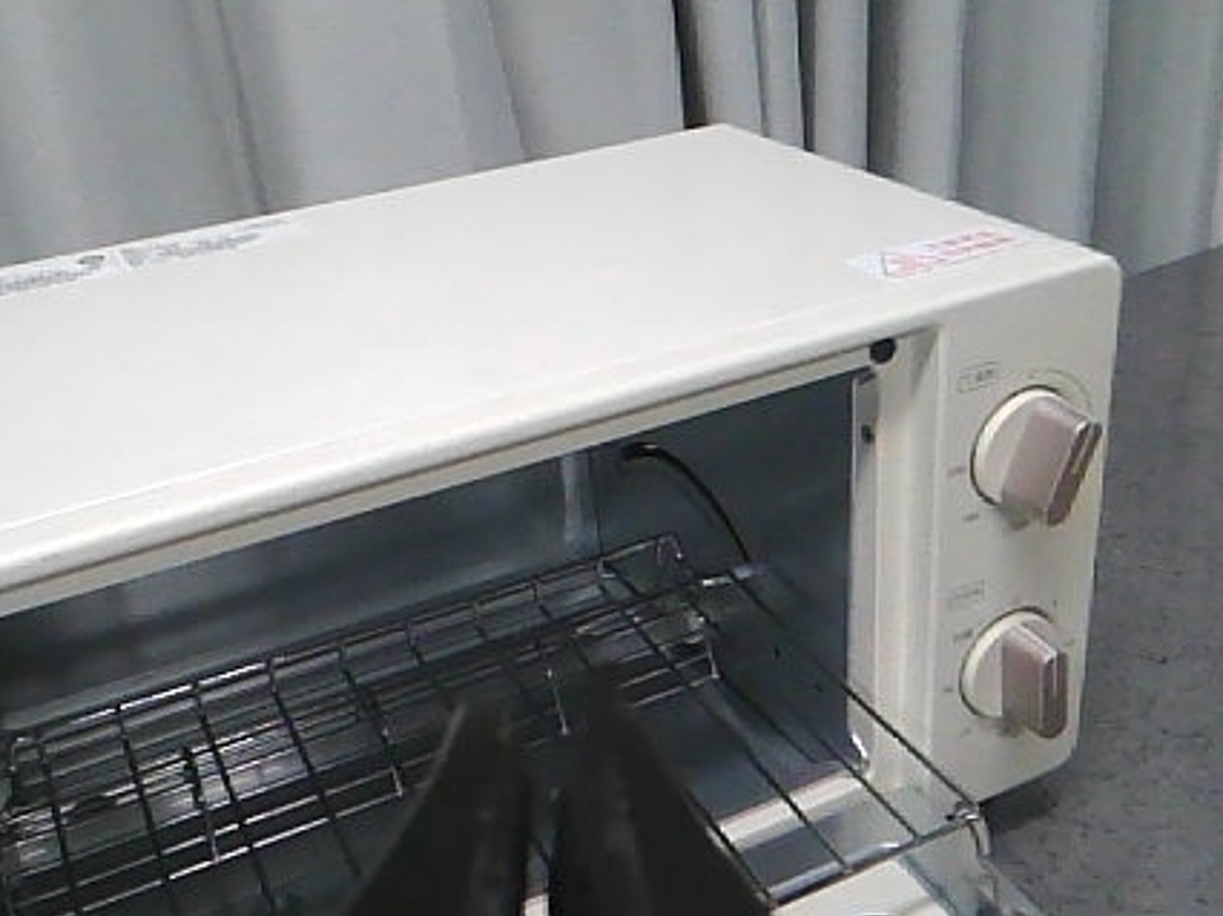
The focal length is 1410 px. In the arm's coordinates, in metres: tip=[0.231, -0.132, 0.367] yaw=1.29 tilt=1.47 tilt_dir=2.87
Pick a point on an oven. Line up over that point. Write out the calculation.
Oven: pixel (371, 348)
Where the gripper would land: below the image
Error right in the image ≈ -0.046 m
Error up in the image ≈ 0.247 m
Image right, in the arm's axes = (cos(yaw), sin(yaw)) = (cos(1.29), sin(1.29)) = (0.277, 0.961)
Image up, in the arm's axes = (-sin(yaw), cos(yaw)) = (-0.961, 0.277)
Move = error right × image right + error up × image up = -0.046 × (0.277, 0.961) + 0.247 × (-0.961, 0.277) = (-0.250, 0.024) m
New position = tip + move = (0.231, -0.132) + (-0.250, 0.024) = (-0.019, -0.108) m
Distance to move = √((-0.250)² + 0.024²) = 0.251 m
Lined up already (within 0.02 m)? 0.251 ≥ 0.02, so no
